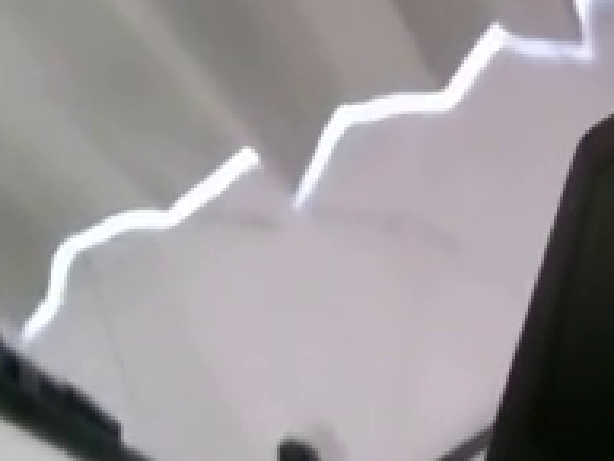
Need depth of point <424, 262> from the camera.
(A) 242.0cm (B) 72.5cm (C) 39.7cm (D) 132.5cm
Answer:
D
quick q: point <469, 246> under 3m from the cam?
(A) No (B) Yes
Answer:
B
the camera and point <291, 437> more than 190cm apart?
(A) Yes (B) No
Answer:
B
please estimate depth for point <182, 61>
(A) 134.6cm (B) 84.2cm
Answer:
A
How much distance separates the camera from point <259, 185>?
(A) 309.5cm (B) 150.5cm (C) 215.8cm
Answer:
B
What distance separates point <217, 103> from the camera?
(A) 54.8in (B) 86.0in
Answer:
A
